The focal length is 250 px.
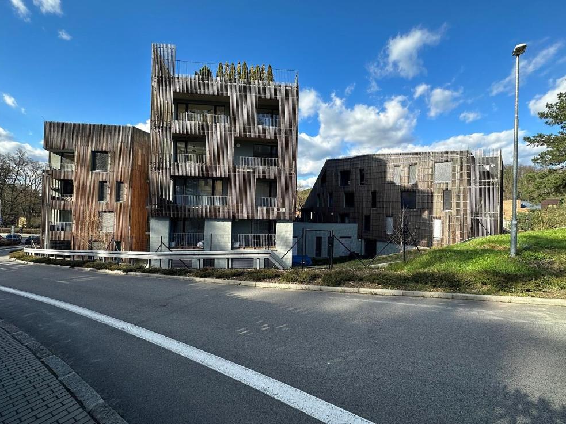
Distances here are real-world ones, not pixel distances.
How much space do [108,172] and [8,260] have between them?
982 centimetres

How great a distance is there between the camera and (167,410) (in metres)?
2.74

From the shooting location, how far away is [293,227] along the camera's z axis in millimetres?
26546

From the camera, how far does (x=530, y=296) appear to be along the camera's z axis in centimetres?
637

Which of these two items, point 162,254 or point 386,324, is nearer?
point 386,324

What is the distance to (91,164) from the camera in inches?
905

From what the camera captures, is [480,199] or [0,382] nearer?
[0,382]

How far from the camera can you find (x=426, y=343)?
4.27 meters

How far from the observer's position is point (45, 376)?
3402 mm

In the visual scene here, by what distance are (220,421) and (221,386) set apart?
0.58m

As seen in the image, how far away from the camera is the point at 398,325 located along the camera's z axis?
4995 millimetres

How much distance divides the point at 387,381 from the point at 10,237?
159ft

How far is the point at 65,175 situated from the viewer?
2269 centimetres

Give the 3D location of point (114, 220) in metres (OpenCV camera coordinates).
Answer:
(-15.55, 0.79, 22.60)

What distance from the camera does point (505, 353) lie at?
154 inches

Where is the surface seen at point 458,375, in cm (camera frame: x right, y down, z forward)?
(238, 221, 337)

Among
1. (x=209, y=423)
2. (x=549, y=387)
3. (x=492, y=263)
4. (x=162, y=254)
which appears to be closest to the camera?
(x=209, y=423)

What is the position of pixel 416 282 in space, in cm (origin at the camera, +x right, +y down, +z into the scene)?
(400, 212, 745)

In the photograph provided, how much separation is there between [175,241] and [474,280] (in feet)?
57.1

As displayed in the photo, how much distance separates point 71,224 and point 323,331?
87.0 ft

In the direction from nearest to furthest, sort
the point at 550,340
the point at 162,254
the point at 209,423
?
the point at 209,423 < the point at 550,340 < the point at 162,254

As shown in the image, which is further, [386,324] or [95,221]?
[95,221]

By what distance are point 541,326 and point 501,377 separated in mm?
2686
